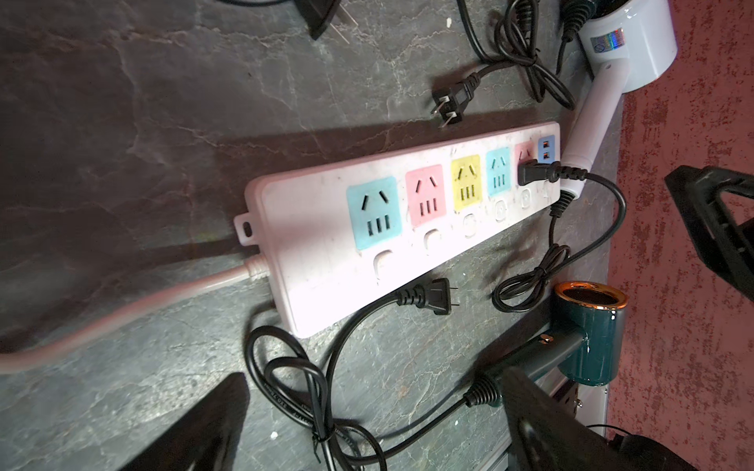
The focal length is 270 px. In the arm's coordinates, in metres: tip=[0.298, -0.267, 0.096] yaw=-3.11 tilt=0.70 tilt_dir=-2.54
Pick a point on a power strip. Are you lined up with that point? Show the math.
Power strip: pixel (352, 226)
Where the gripper would land if it went straight down: (315, 327)
Gap right in the image ≈ 0.022 m
Gap up in the image ≈ 0.048 m
Image right, in the arm's axes = (cos(yaw), sin(yaw)) = (cos(-3.11), sin(-3.11)) = (-1.000, -0.032)
Image up, in the arm's axes = (-sin(yaw), cos(yaw)) = (0.032, -1.000)
Move = gap right × image right + gap up × image up = 0.022 × (-1.000, -0.032) + 0.048 × (0.032, -1.000) = (-0.020, -0.049) m
Goal = tip + move = (0.298, -0.267) + (-0.020, -0.049) = (0.278, -0.316) m
Distance to move = √((-0.020)² + (-0.049)²) = 0.053 m
Lined up (within 0.02 m)? 0.053 ≥ 0.02, so no
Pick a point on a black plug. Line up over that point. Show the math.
Black plug: pixel (454, 97)
Where the gripper would land if it went straight down: (315, 327)
Gap right in the image ≈ 0.116 m
Gap up in the image ≈ 0.132 m
Image right, in the arm's axes = (cos(yaw), sin(yaw)) = (cos(-3.11), sin(-3.11)) = (-1.000, -0.032)
Image up, in the arm's axes = (-sin(yaw), cos(yaw)) = (0.032, -1.000)
Move = gap right × image right + gap up × image up = 0.116 × (-1.000, -0.032) + 0.132 × (0.032, -1.000) = (-0.112, -0.136) m
Goal = tip + move = (0.298, -0.267) + (-0.112, -0.136) = (0.186, -0.403) m
Distance to move = √((-0.112)² + (-0.136)²) = 0.176 m
Lined up to begin with (within 0.02 m)? 0.176 ≥ 0.02, so no
